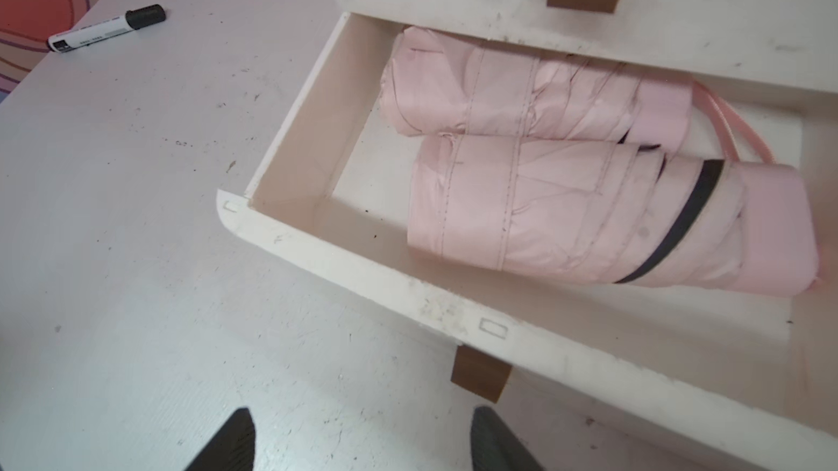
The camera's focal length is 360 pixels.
| gripper aim correction toward the pink fabric near (460, 85) | right: 4.9 centimeters, up: 6.2 centimeters |
| distance, fingertips to the drawer near (761, 377) | 18.8 centimeters |
| the pink fabric near (460, 85) along-axis offset from the fingertips | 13.9 centimeters |
